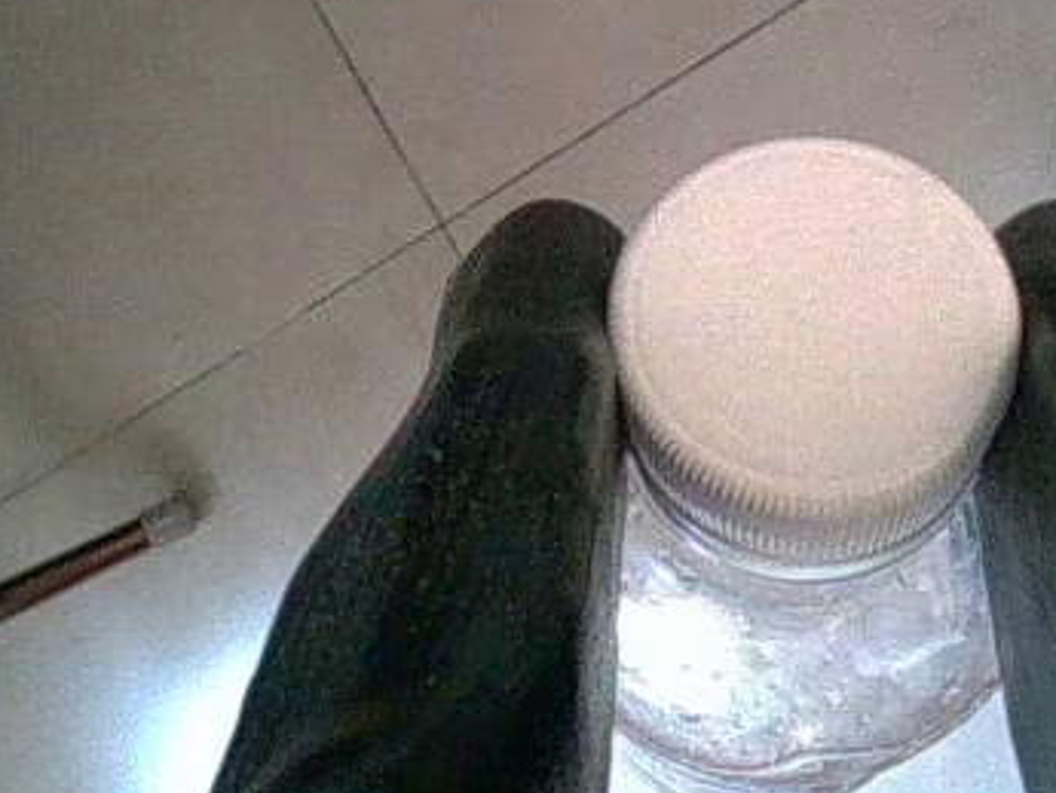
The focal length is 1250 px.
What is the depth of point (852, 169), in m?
0.090
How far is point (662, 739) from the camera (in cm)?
12.5
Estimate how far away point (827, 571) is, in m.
0.085
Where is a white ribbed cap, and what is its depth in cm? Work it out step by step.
Location: (812, 298)
Opposite edges: (788, 143), (853, 560)
Size in the image = √((853 − 788)² + (560 − 143)²) = 422 px
True size ≈ 3.0 cm
Distance from the camera = focal length × true size ÷ size in the image = 1250 × 3.0 ÷ 422 = 8.9 cm
